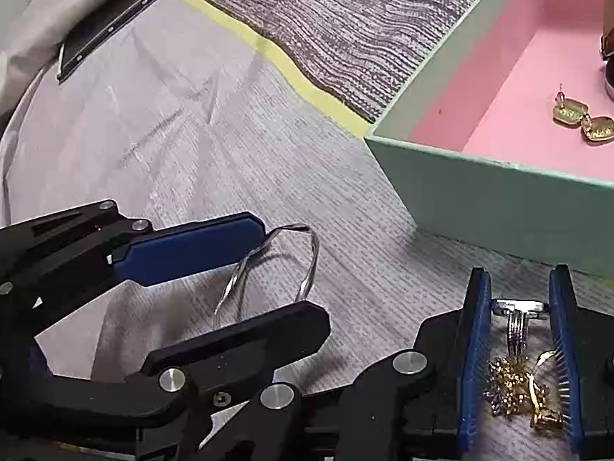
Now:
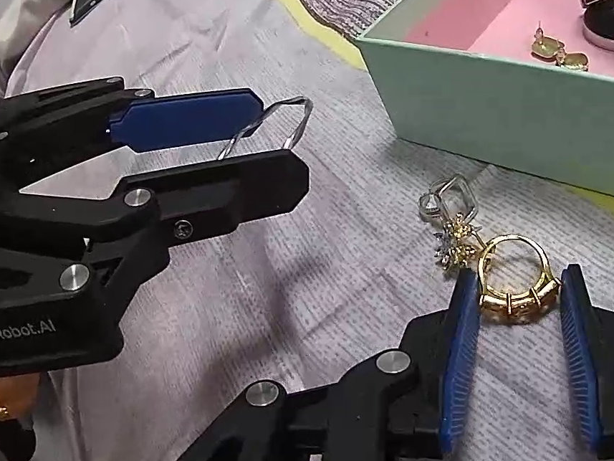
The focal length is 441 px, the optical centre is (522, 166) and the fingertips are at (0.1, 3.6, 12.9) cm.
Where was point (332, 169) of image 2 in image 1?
[350, 269]
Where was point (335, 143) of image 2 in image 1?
[351, 238]
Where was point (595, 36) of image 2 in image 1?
out of view
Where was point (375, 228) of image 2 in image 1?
[408, 338]
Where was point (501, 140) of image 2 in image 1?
[537, 241]
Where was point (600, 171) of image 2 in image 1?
out of view
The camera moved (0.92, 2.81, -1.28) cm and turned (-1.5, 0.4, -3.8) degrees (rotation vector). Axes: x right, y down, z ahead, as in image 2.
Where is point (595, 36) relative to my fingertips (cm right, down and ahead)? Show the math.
Same point in image 1: out of view, so can't triangulate
Depth by eye: about 19.7 cm
Right of the camera: about 3.4 cm
Down from the camera: about -6.1 cm
Offset = (right, down, depth) - fingertips = (3.4, -6.1, 19.7) - (0.1, 3.6, 12.9) = (3.3, -9.7, 6.8) cm
Is that point where the fingertips would close? no
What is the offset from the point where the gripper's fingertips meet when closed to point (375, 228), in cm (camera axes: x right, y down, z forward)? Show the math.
Same point in image 1: (408, 338)
Lens distortion: too large to triangulate
Depth by eye: about 14.6 cm
Right of the camera: about -5.1 cm
Down from the camera: about 2.1 cm
Offset = (right, down, depth) - fingertips = (-5.1, 2.1, 14.6) - (0.1, 3.6, 12.9) = (-5.2, -1.5, 1.7) cm
Is that point where the fingertips would close? no
